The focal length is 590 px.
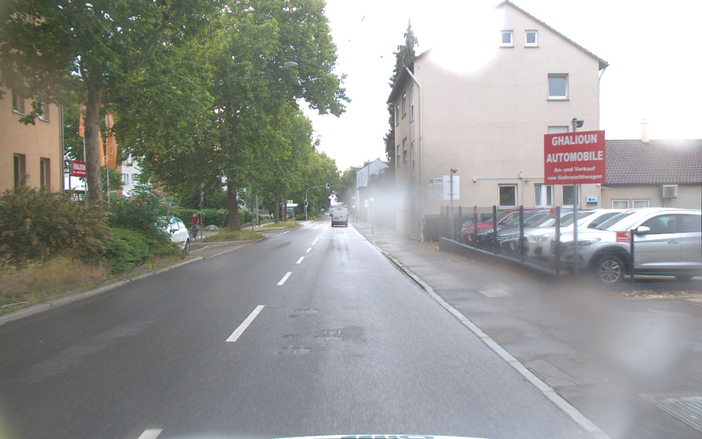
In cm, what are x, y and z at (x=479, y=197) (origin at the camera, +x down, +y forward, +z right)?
(-101, 3328, 694)

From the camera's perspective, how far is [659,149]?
38926 millimetres

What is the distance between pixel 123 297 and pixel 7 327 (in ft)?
9.28

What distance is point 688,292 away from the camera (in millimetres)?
11662

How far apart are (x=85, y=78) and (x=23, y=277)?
7.05 metres

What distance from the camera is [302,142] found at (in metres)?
60.4

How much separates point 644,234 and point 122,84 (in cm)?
1350

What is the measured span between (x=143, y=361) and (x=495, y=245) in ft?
40.7

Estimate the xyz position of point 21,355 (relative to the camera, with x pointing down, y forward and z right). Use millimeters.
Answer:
(1480, 6588, -3740)

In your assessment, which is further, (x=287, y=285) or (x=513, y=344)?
(x=287, y=285)

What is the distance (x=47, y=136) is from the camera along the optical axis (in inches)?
920

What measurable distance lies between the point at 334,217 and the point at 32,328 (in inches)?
2563

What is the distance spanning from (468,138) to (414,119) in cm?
317

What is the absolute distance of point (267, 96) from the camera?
33457 millimetres

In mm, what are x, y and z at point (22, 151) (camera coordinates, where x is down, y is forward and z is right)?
(-2234, 21502, -12185)

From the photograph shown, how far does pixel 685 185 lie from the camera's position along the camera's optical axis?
115 ft

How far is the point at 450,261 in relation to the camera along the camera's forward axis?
732 inches

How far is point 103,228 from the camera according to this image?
505 inches

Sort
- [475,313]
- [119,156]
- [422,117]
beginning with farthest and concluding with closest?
[119,156] > [422,117] > [475,313]

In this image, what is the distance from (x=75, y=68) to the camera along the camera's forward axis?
15.2 metres

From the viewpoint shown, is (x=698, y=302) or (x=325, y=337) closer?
(x=325, y=337)

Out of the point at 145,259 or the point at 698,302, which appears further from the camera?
the point at 145,259

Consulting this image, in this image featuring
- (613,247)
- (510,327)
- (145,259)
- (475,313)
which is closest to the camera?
(510,327)
